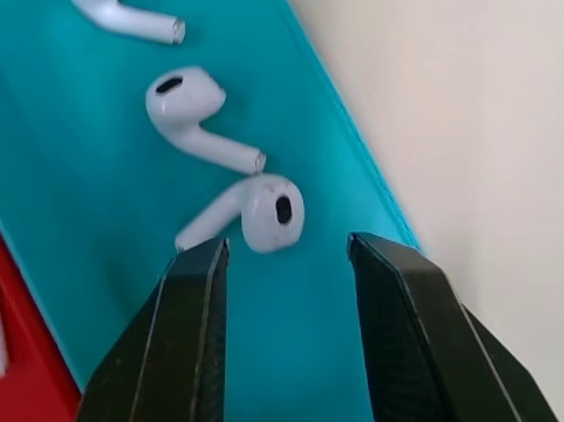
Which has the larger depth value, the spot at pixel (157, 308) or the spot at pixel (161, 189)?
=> spot at pixel (161, 189)
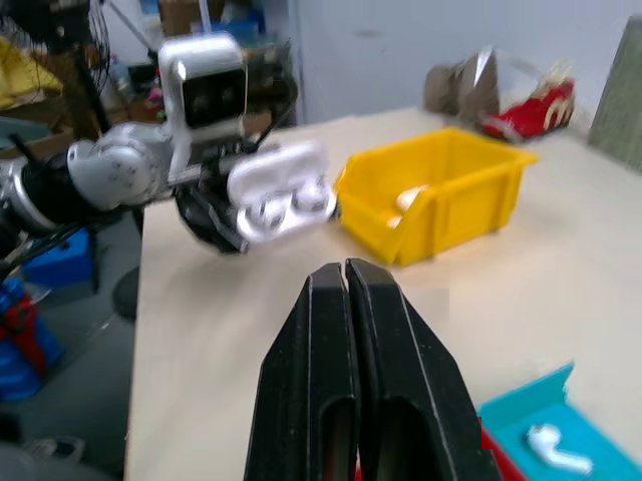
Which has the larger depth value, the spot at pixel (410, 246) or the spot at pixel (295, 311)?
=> spot at pixel (410, 246)
